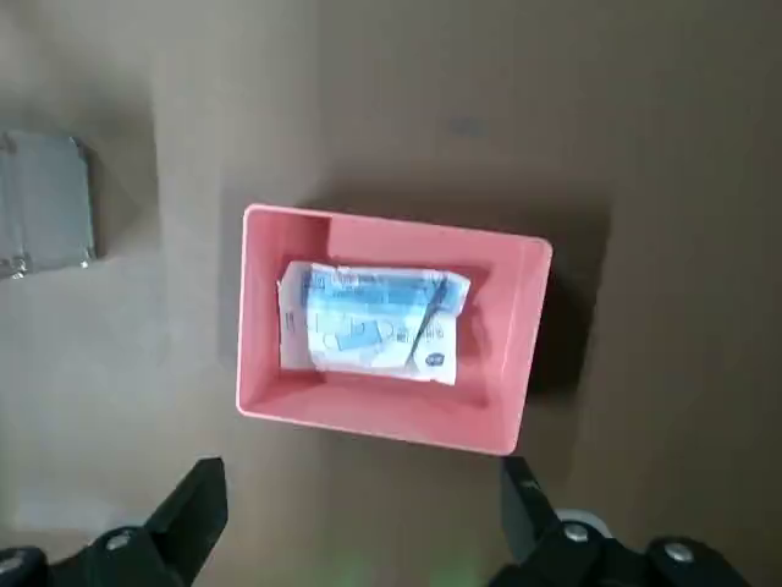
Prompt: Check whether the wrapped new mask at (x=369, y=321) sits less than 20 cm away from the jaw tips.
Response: No.

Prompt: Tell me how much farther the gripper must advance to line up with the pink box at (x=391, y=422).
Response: Approx. 15 in.

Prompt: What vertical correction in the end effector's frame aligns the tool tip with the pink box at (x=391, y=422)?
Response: Down: 6 in.

